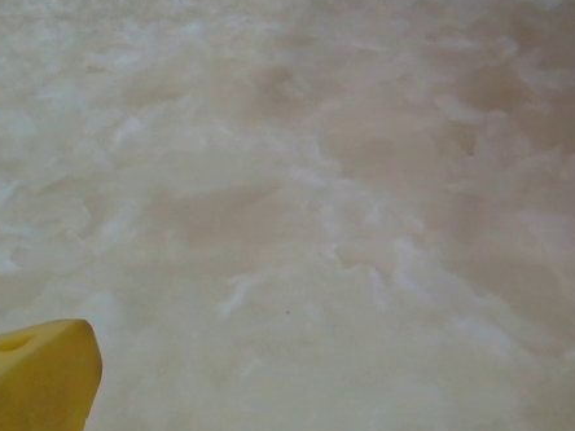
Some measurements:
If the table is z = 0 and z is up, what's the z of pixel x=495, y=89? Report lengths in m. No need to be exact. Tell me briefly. It's 0.00 m up.
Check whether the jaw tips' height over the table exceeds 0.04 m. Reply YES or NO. YES
